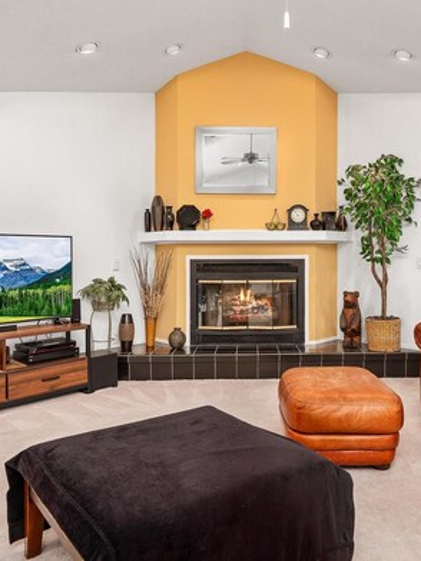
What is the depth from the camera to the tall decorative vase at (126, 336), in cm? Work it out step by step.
Opposite edges: (126, 313), (126, 354)
Real size across the view ≈ 36.5 cm
Size in pixels = 354 - 313 = 41 px
Focal length ≈ 500 px
Depth = focal length · real size / size in pixels = 500 · 36.5 / 41 = 445.1 cm
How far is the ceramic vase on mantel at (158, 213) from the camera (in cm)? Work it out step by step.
Opposite edges: (157, 194), (157, 231)
Real size across the view ≈ 33.7 cm
Size in pixels = 231 - 194 = 37 px
Depth = focal length · real size / size in pixels = 500 · 33.7 / 37 = 455.4 cm
